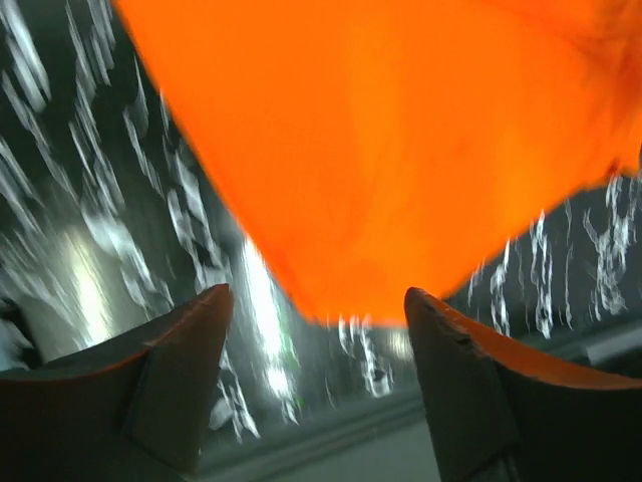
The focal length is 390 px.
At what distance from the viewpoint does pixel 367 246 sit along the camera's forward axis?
1.138 ft

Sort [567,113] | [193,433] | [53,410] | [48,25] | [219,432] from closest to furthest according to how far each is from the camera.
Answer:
[53,410] → [193,433] → [48,25] → [219,432] → [567,113]

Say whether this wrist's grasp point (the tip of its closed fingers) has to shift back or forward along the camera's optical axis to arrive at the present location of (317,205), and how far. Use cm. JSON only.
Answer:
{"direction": "forward", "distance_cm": 17.9}

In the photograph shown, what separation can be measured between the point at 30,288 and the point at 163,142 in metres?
0.135

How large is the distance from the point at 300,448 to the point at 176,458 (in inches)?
10.87

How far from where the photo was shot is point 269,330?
1.059ft

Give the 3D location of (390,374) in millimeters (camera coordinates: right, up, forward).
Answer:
(64, -121, 367)

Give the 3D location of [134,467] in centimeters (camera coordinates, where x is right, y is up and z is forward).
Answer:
(-3.8, -4.5, 7.8)

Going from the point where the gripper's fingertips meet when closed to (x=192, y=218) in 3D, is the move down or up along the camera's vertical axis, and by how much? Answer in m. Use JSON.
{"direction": "up", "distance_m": 0.039}

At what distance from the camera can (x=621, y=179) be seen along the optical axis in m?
0.461

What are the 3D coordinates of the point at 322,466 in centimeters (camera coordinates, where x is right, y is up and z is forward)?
(0.0, -19.8, 34.7)

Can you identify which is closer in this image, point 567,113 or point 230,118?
point 230,118

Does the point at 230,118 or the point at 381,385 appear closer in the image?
the point at 230,118

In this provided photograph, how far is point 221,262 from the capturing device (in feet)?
1.002

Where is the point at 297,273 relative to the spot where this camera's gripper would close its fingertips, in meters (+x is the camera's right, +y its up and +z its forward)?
(-0.019, -0.005, 0.177)

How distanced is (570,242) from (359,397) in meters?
0.296

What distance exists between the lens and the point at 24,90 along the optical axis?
25.4 cm

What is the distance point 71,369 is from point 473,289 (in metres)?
0.383

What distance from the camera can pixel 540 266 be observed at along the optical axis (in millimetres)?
425

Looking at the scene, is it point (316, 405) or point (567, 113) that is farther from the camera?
point (567, 113)

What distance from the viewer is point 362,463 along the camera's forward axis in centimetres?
36.1

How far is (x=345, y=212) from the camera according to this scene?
1.106 ft

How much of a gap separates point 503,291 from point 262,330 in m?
0.255

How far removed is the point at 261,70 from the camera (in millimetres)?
305

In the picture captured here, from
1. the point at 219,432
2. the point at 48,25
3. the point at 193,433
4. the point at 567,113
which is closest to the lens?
the point at 193,433

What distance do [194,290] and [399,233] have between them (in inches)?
7.26

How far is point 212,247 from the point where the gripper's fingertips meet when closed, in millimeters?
175
